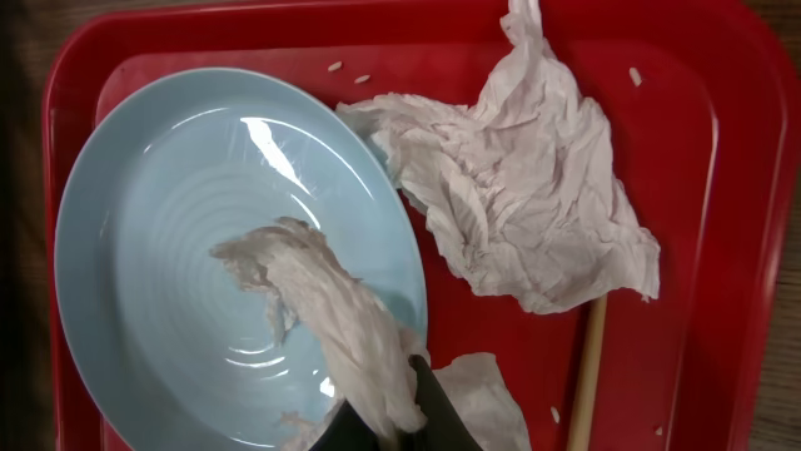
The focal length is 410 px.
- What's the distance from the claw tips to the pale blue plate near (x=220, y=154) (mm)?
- Around 135 mm.
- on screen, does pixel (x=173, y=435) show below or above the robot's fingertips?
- Below.
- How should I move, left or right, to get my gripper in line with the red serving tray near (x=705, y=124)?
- Right.
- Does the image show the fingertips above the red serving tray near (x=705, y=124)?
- No.
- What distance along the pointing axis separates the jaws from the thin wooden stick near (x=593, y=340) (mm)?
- Around 45 mm.
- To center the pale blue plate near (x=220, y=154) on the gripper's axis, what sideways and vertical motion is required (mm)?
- 80 mm left, 24 mm up.
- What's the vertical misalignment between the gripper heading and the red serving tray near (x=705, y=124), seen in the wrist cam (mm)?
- 46 mm up.
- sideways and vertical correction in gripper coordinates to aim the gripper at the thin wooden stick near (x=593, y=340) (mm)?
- 72 mm right, 28 mm down.
